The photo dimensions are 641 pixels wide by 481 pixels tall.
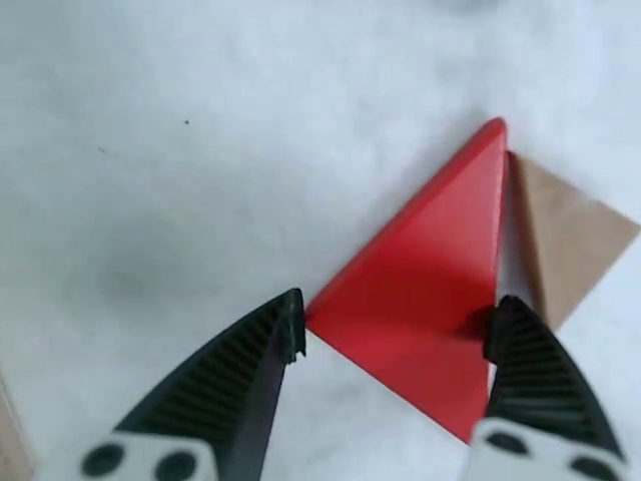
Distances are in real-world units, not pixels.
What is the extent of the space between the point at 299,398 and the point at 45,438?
96 mm

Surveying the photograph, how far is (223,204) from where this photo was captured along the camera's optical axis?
126mm

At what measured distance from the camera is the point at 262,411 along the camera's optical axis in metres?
0.101

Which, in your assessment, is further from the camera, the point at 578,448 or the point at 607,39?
the point at 607,39

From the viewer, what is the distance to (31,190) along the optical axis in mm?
128

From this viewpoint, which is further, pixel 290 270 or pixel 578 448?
pixel 290 270

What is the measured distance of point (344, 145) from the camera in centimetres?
11.8

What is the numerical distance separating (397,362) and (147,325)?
0.078m

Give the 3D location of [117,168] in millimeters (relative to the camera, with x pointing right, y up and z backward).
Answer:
(-53, 18, -124)

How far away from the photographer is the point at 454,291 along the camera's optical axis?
4.72 inches

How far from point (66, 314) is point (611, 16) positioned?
0.554 ft

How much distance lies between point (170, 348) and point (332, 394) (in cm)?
5.5

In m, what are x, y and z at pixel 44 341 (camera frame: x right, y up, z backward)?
(-0.088, -0.035, -0.149)

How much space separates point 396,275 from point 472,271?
19 millimetres

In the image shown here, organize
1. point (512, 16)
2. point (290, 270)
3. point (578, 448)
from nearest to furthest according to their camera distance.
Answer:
point (578, 448), point (512, 16), point (290, 270)

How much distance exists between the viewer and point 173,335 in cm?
14.5

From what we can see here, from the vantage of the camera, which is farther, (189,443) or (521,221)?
(521,221)

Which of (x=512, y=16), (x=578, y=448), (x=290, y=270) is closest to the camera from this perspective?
(x=578, y=448)

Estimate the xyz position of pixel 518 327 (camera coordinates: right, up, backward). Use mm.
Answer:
(48, -22, -108)

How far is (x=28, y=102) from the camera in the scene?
0.118m

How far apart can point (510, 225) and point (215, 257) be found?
0.272 ft

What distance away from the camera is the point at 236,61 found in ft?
0.364

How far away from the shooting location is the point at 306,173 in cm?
12.1
